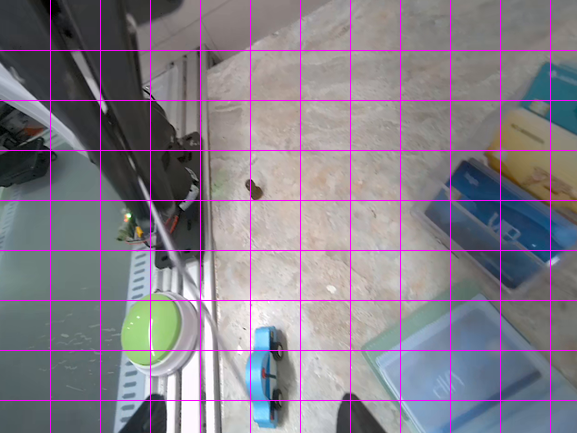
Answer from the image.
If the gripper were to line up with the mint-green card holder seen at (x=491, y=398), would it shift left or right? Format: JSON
{"value": "right"}

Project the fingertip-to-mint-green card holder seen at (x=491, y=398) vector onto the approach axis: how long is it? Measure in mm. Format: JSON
{"value_mm": 85}

